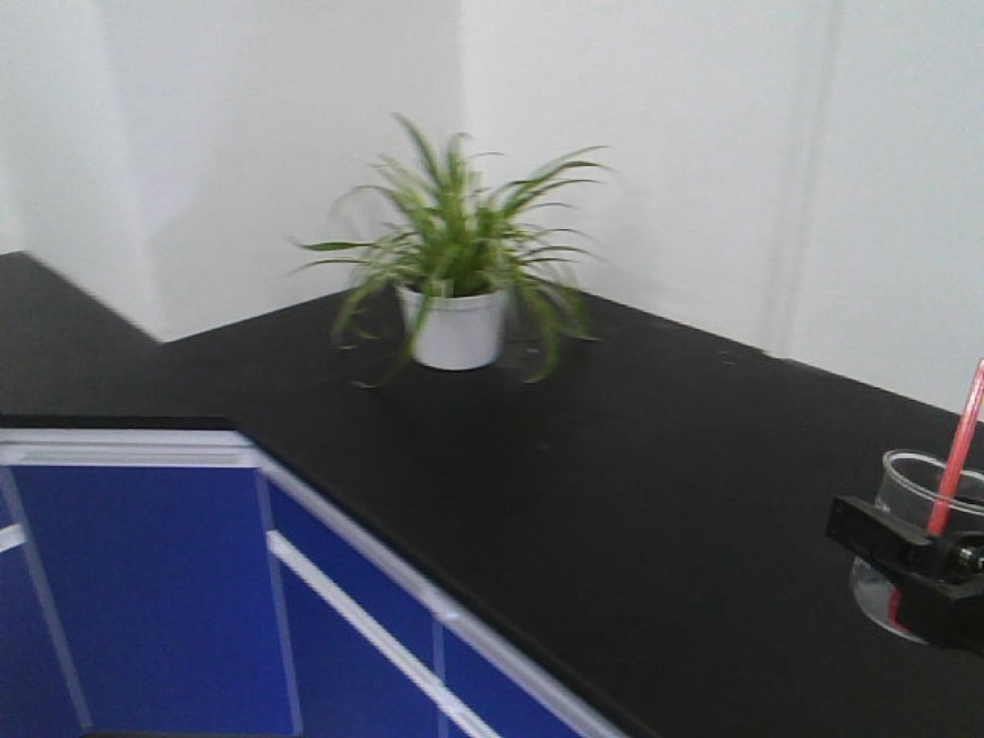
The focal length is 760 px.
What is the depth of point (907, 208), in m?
1.028
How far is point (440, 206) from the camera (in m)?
1.144
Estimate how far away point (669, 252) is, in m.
1.311
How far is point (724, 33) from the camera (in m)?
1.144
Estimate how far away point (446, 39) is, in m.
1.512
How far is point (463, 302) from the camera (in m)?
1.132
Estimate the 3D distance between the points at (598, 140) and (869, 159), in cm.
46.1
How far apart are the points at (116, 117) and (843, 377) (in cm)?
116.8
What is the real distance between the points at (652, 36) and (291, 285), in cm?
76.6
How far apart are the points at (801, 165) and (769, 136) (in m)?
0.067
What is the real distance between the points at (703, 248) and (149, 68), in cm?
91.1
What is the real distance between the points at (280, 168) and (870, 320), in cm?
100.2
